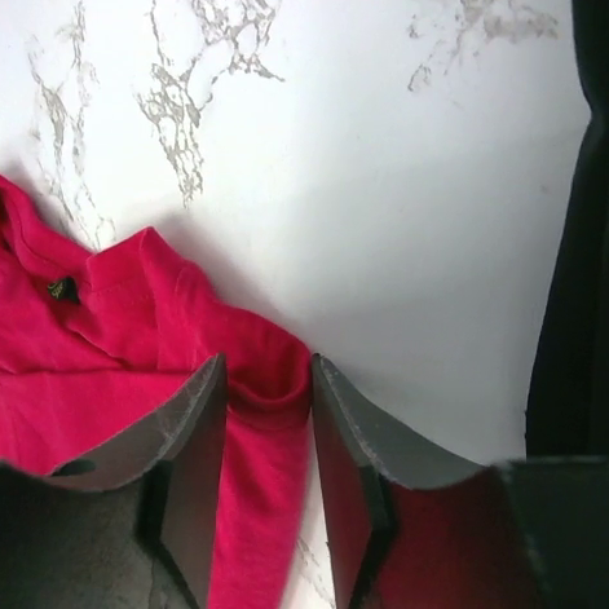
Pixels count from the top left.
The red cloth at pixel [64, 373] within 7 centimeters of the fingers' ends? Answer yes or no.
no
